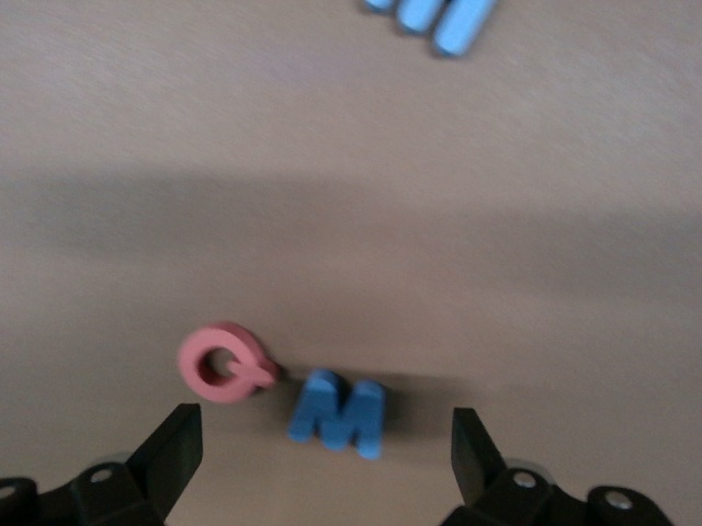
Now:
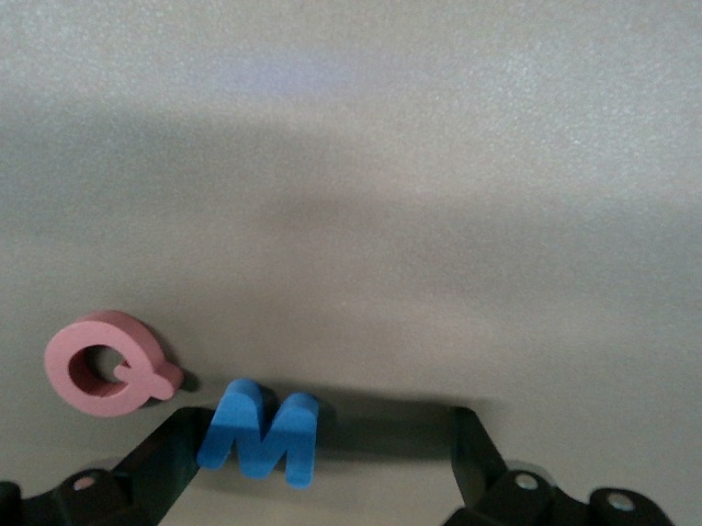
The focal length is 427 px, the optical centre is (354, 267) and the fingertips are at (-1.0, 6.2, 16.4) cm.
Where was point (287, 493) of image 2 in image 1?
[361, 463]
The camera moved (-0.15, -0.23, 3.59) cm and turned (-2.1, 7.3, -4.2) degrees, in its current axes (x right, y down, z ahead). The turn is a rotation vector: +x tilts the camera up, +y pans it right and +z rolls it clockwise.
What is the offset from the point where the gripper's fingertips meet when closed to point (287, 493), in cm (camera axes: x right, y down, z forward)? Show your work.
Same point in image 1: (361, 463)
Lens distortion: small
Without the rotation = (361, 463) rotated by (2.1, -7.3, 4.2) degrees = (293, 444)
Disparity in y = 444 - 493 = -49 px
Pixels from centre = 444 - 267 = 177 px
Depth = (focal length × move down - pixels from centre × move ahead) / disparity = (427 × (-0.23) - 177 × 3.59) / (-49) = (-98.21 - 635.43) / (-49) = -733.64 / (-49) = 15.0 cm
Right of the camera = (x - centre x) × depth / focal length = (287 - 354) × 15.0 / 427 = -2.4 cm
Down from the camera = (y - centre y) × depth / focal length = (493 - 267) × 15.0 / 427 = 7.9 cm
From the fingertips = (right, down, depth) - fingertips = (-2.4, 7.9, 15.0) - (-1.0, 6.2, 16.4) = (-1.4, 1.7, -1.4) cm
If I closed now, would that point be between the fingertips? maybe
